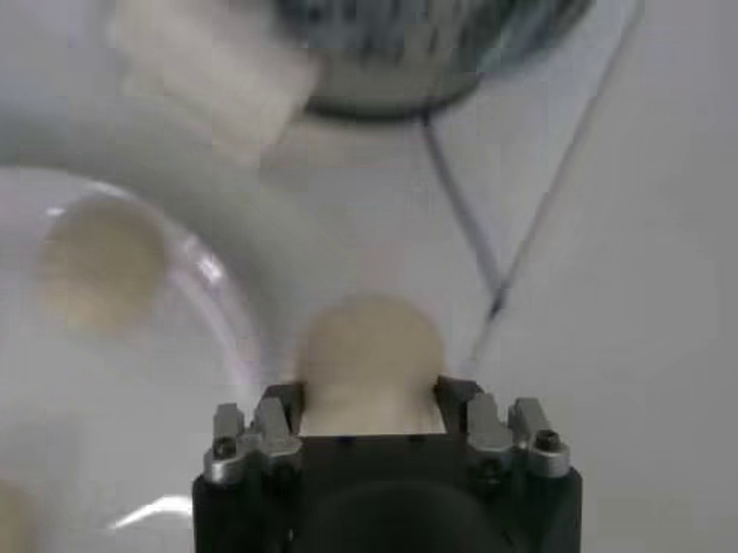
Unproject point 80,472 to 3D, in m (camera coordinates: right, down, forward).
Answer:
(-0.214, 0.145, 0.357)

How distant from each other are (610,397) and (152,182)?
1.715 ft

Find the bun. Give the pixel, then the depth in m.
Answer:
[370,361], 0.231 m

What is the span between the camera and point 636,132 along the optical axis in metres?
0.59

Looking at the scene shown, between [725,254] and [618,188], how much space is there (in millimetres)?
209

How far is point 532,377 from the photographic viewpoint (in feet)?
1.71

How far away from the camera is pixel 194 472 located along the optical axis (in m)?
0.39

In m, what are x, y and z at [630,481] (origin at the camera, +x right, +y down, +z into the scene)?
(0.310, 0.243, 0.583)

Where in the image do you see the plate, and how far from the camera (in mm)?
(199,325), 385 mm

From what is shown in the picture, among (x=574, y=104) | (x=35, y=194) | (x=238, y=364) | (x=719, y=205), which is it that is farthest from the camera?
(x=719, y=205)

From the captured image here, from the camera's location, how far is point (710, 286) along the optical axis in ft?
2.09

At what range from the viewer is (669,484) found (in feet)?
2.01

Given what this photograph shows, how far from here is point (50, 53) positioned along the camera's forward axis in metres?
0.35

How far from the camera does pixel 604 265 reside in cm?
56.3

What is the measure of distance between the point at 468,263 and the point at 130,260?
0.31m

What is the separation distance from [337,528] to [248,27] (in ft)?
0.64

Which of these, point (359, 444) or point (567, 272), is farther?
point (567, 272)

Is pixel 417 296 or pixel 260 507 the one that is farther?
pixel 417 296

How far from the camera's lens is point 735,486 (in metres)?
0.66
